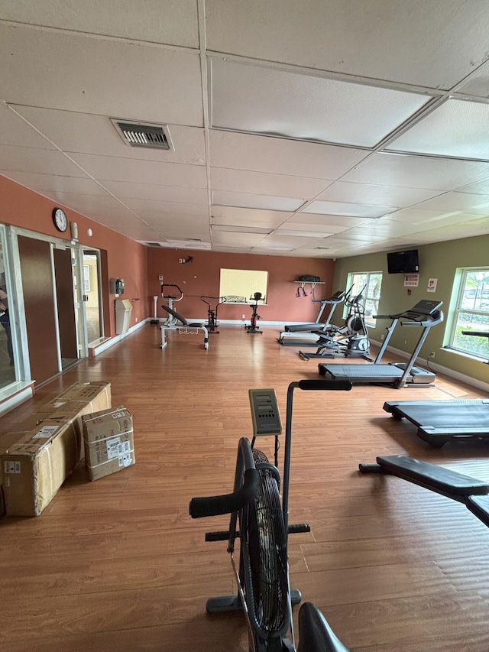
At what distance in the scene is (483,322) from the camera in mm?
4504

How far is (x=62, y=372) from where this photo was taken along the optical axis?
424 cm

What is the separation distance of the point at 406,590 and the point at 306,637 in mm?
1193

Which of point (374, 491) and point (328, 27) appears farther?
point (374, 491)

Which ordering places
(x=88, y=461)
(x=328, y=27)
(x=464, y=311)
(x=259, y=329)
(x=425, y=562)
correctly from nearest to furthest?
(x=328, y=27)
(x=425, y=562)
(x=88, y=461)
(x=464, y=311)
(x=259, y=329)

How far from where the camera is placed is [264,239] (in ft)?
20.0

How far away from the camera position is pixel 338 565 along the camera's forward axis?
1.52 metres

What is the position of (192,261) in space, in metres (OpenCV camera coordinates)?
(-1.80, -2.20, 9.05)

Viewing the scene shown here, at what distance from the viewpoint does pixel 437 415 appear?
3.02 metres

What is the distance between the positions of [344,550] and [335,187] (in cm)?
302

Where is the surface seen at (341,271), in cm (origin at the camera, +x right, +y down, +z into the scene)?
(339, -190, 925)

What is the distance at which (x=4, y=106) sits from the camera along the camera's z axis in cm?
160

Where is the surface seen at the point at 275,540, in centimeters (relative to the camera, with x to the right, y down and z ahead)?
(11, 78, 95)

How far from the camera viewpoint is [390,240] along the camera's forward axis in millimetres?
5465

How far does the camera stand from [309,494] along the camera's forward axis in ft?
6.65

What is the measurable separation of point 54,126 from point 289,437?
248 cm

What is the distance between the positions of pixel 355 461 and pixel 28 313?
13.8 feet

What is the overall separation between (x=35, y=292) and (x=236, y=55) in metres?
3.72

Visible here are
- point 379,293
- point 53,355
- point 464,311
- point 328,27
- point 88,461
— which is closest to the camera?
point 328,27

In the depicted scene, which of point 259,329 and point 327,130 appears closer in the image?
point 327,130

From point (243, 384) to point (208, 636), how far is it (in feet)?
9.76

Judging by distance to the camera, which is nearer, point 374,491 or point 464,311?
point 374,491

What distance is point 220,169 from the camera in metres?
2.40
